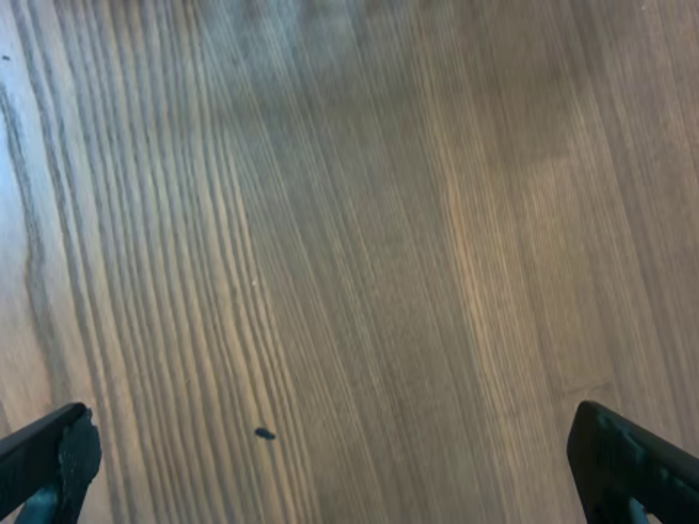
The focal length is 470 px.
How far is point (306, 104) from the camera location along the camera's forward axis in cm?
28.1

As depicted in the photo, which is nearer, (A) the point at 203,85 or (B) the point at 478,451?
(A) the point at 203,85

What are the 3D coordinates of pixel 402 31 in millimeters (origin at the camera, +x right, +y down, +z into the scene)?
(33, -144, 296)

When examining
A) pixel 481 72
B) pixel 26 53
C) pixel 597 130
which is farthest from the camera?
pixel 597 130

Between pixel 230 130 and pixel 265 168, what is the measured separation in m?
0.03

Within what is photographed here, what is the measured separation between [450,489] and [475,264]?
150 millimetres

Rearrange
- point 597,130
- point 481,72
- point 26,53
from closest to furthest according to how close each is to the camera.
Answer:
point 26,53
point 481,72
point 597,130

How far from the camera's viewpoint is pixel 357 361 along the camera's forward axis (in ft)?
0.96

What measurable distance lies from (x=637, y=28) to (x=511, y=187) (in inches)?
6.09

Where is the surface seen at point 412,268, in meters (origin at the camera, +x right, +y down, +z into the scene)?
(0.040, 0.004, 0.301)

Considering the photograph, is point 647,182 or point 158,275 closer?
point 158,275

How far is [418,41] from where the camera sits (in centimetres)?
29.9

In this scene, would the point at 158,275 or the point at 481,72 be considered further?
the point at 481,72

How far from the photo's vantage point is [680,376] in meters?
0.36

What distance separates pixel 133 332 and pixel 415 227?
0.18 meters

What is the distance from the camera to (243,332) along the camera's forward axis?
0.901 feet

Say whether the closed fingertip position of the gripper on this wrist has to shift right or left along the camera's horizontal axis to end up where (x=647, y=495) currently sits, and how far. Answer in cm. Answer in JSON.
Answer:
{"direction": "right", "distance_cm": 5.0}

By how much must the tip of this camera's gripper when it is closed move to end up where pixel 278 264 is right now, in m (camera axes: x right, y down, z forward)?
(-0.038, -0.033, 0.184)

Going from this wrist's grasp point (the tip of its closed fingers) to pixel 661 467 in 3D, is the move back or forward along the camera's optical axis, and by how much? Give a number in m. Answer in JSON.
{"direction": "back", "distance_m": 0.025}

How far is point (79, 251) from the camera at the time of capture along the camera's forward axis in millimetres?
251

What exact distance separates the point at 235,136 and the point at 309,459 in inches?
7.80

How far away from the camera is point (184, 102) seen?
263mm

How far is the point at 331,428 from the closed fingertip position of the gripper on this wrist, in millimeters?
207

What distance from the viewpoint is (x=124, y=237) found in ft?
0.84

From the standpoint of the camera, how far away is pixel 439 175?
0.30 metres

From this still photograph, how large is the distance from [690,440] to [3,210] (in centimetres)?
48.6

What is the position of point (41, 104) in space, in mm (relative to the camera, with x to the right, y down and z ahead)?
(-164, -84, 244)
